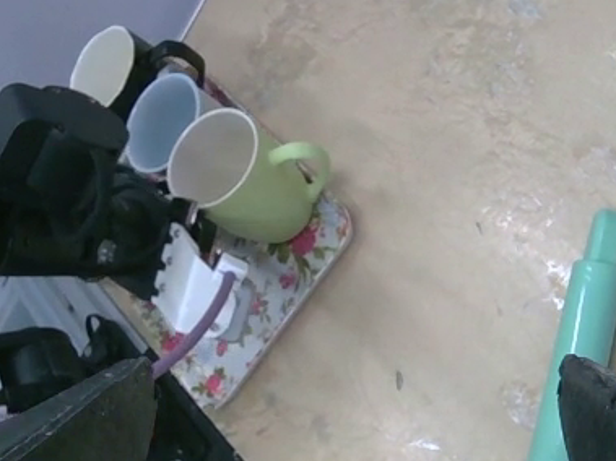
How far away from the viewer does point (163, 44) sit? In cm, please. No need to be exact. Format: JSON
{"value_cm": 62}
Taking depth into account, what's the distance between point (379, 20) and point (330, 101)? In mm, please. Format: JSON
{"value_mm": 78}
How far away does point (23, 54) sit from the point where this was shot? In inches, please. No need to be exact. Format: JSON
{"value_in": 29}
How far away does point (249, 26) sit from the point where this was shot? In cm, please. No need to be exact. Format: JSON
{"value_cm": 71}
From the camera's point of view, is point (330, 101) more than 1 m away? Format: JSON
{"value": false}
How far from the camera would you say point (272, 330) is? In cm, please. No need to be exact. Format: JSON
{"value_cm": 59}
